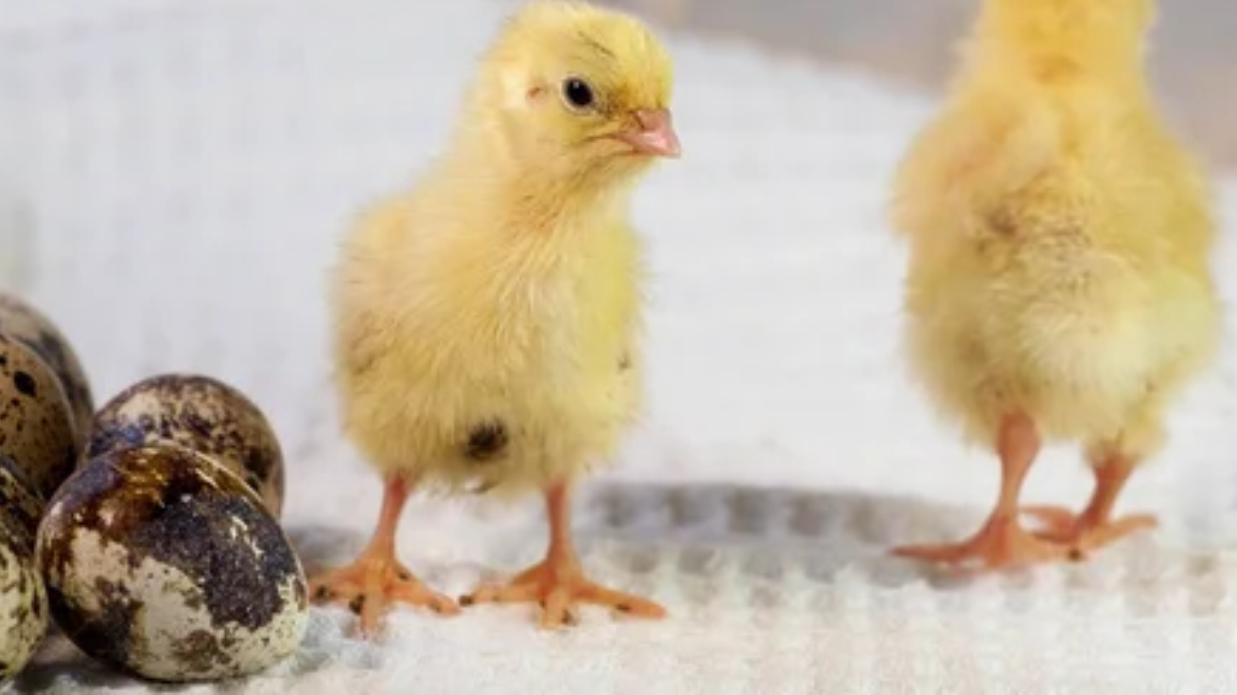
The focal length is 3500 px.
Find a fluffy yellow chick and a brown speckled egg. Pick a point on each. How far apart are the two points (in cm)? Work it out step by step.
Fluffy yellow chick: pixel (1059, 225), depth ≈ 40.6 cm
Brown speckled egg: pixel (171, 568), depth ≈ 35.1 cm
Gap across the image ≈ 10.1 cm
Depth gap = 40.6 - 35.1 = 5.5 cm
Straight-line distance = sqrt(gap across the image^2 + depth gap^2) = sqrt(10.1^2 + 5.5^2) = 11.5 cm
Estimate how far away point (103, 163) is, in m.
0.524
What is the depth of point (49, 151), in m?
0.524
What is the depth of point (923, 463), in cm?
46.7
